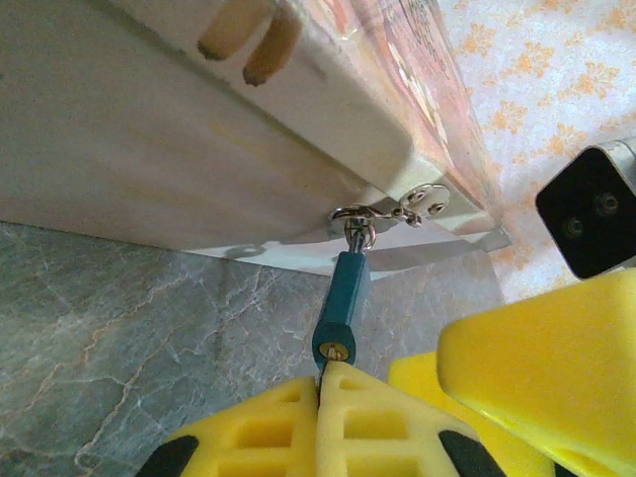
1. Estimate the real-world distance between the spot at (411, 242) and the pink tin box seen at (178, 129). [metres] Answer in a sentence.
The Euclidean distance from the spot at (411, 242) to the pink tin box seen at (178, 129) measures 0.108 metres.
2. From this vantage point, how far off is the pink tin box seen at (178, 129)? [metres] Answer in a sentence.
Measured from the camera, the pink tin box seen at (178, 129) is 0.070 metres away.
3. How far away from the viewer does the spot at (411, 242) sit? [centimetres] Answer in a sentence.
The spot at (411, 242) has a depth from the camera of 15.7 centimetres.
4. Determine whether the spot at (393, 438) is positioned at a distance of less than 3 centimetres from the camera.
No
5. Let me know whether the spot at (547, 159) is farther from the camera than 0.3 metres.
Yes
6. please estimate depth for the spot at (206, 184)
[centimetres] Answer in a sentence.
The spot at (206, 184) is at a depth of 9.1 centimetres.
